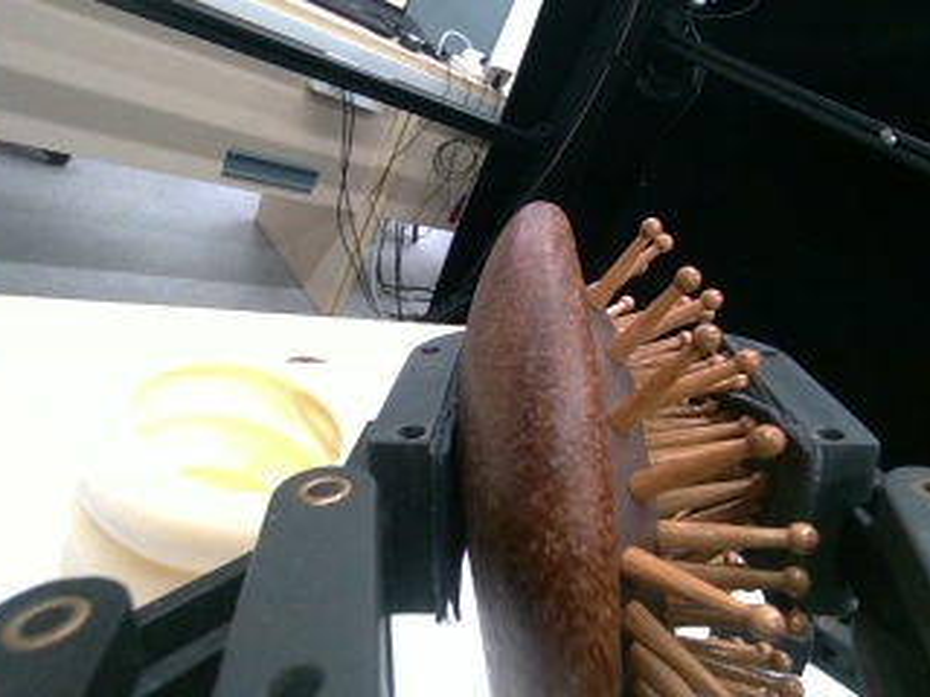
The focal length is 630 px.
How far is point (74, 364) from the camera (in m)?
0.36
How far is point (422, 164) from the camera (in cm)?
166.8
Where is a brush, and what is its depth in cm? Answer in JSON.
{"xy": [617, 387], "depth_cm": 10.1}
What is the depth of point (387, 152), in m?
1.58
